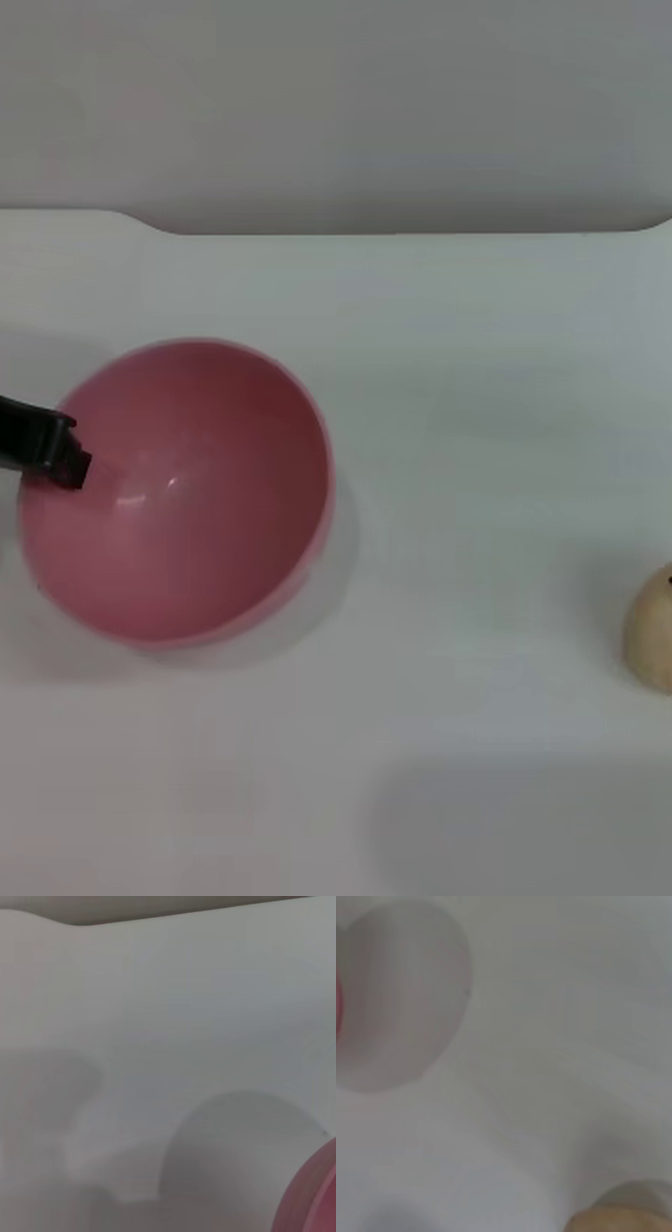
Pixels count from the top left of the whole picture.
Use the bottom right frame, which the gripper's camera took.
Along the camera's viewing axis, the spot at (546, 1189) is 26 centimeters out.
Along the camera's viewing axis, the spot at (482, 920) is 31 centimeters out.
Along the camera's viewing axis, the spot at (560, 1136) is 26 centimeters out.
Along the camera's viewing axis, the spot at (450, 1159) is 29 centimeters out.
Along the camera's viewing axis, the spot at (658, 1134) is 24 centimeters out.
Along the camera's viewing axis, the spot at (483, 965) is 31 centimeters out.
